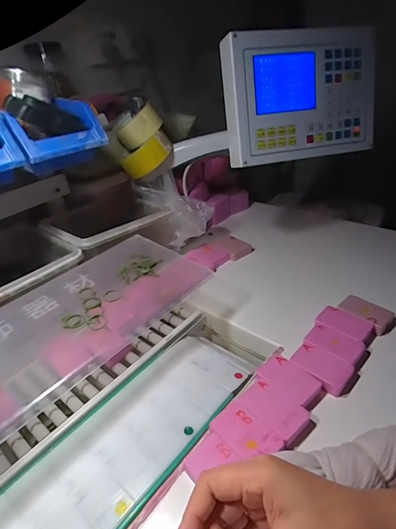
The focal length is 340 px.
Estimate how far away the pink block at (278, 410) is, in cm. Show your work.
Edge pixels: (251, 383), (301, 433)
True size ~ 8.0 cm
Apparent size = sqrt((301 - 251)**2 + (433 - 383)**2) = 71 px
Depth = focal length * true size / apparent size = 340 * 8.0 / 71 = 38.3 cm
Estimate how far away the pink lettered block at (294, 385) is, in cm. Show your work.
Edge pixels: (263, 363), (317, 398)
True size ~ 8.0 cm
Apparent size = sqrt((317 - 263)**2 + (398 - 363)**2) = 64 px
Depth = focal length * true size / apparent size = 340 * 8.0 / 64 = 42.5 cm
